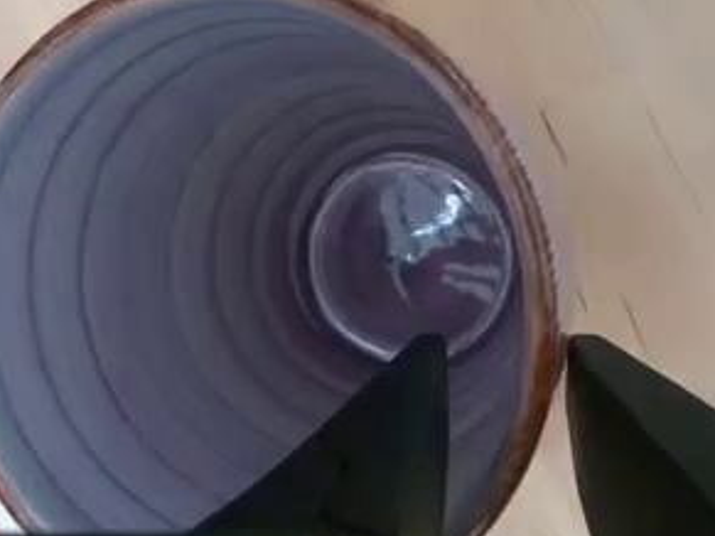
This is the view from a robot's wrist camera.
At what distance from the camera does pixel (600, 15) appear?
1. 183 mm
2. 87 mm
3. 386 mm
1

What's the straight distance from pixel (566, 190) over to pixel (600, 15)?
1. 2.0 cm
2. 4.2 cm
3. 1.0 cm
2

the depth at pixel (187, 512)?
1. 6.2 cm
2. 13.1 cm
2

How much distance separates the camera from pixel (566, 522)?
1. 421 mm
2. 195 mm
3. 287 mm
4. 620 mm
2

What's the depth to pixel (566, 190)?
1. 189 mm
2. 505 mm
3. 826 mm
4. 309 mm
1

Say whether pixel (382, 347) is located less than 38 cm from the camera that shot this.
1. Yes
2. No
1

